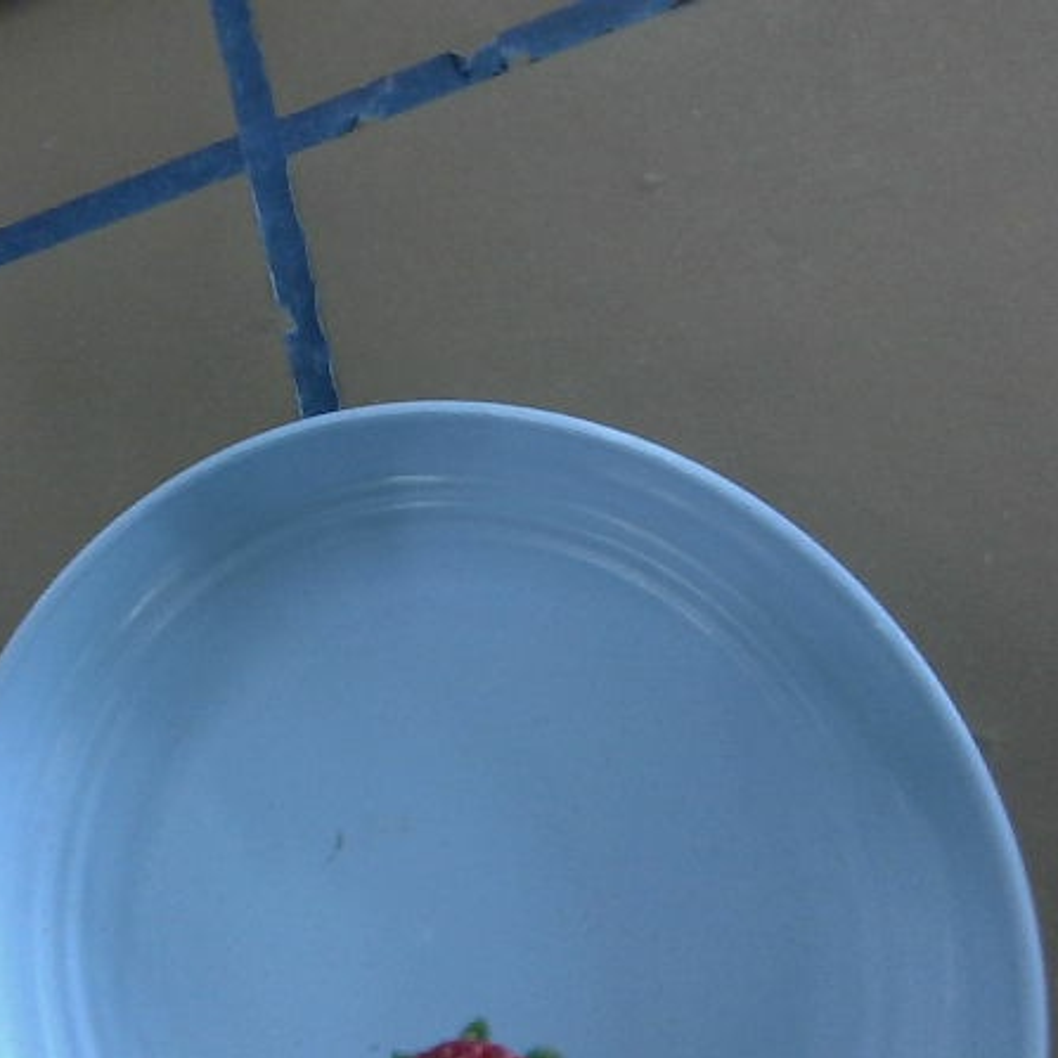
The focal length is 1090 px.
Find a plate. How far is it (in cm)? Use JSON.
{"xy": [439, 715], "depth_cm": 21.9}
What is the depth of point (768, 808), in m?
0.20
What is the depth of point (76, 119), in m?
0.27
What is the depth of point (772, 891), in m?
0.20
